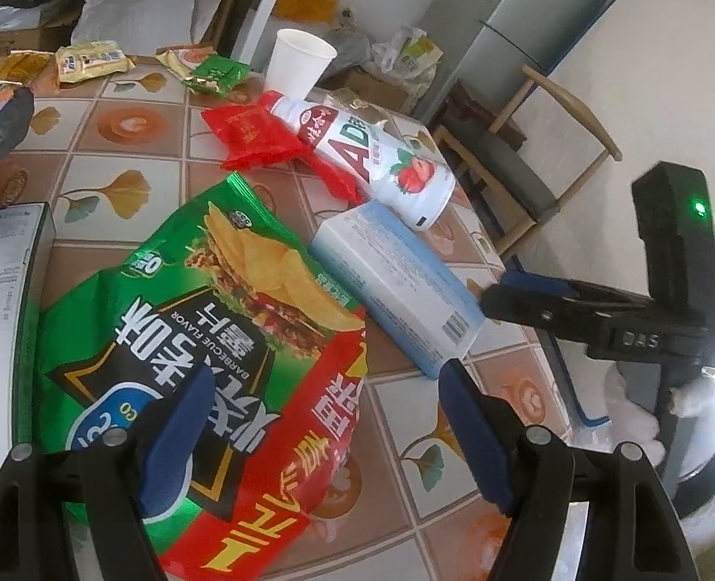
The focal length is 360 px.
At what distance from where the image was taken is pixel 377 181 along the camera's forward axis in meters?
0.29

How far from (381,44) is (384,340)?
1.49 meters

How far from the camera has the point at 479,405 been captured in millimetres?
93

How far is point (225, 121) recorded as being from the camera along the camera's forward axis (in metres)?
0.27

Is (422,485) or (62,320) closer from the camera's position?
(62,320)

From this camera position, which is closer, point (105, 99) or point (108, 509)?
point (108, 509)

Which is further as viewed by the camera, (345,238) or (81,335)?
(345,238)

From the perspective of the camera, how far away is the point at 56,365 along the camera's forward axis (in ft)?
0.37

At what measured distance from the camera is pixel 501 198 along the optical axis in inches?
33.94

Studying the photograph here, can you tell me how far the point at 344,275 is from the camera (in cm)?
23.5

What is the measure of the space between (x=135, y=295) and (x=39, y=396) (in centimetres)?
6.7

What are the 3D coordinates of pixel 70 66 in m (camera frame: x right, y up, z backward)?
(-0.292, 0.230, -0.219)

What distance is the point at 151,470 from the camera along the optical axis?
6.4 centimetres

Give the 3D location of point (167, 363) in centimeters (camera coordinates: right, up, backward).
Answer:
(-7.3, -2.9, -12.2)

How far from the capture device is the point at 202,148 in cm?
26.9

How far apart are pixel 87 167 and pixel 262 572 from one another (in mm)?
284

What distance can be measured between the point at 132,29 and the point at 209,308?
4.399 feet
